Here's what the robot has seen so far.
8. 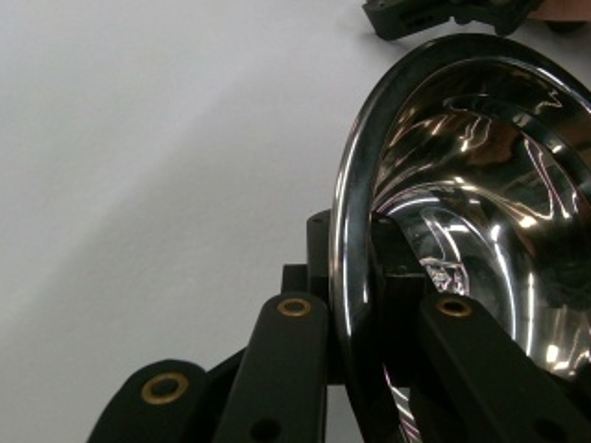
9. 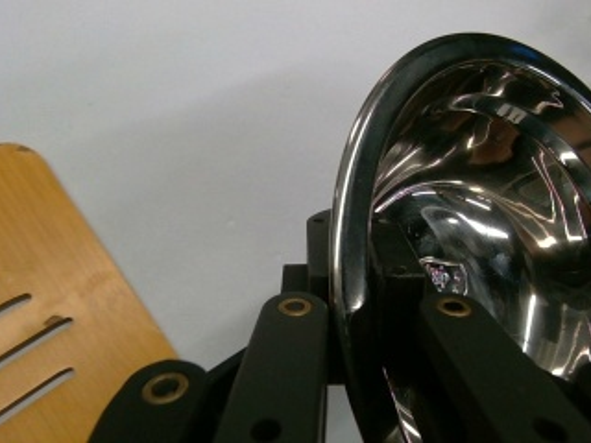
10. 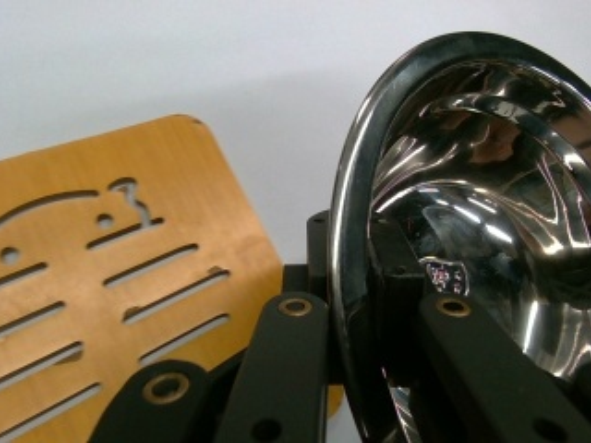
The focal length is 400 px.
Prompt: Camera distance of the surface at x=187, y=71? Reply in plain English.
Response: Measured from the camera, the surface at x=187, y=71 is 7.5 in away.

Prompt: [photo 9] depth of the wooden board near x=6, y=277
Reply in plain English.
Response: The distance from the camera to the wooden board near x=6, y=277 comes out to 5.6 in.

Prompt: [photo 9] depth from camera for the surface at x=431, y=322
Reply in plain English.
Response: The distance from the camera to the surface at x=431, y=322 is 2.7 in.

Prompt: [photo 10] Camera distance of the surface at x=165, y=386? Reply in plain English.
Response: Seen from the camera, the surface at x=165, y=386 lies at a depth of 2.4 in.

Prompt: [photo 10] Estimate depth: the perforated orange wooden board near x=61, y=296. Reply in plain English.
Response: The z-distance from the camera to the perforated orange wooden board near x=61, y=296 is 5.5 in.

